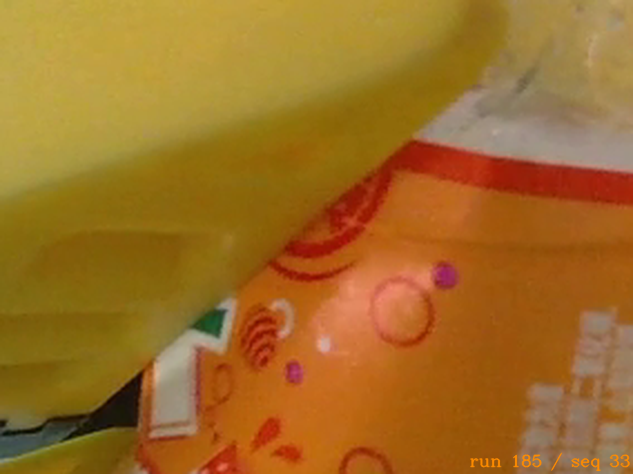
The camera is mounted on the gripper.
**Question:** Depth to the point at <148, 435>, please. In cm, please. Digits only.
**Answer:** 6.9

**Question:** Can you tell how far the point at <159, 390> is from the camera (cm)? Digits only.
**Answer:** 6.8

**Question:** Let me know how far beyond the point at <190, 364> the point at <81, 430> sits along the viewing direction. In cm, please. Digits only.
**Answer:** 3.4

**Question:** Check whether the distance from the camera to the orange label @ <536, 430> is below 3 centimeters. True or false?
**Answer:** False.

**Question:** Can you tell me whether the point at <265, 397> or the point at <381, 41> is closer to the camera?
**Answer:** point at <381, 41>

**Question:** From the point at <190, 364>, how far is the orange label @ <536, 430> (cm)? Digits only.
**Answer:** 2.5

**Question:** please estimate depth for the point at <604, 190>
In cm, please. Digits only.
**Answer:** 5.0

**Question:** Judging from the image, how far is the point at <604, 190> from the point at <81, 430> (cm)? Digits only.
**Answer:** 6.7

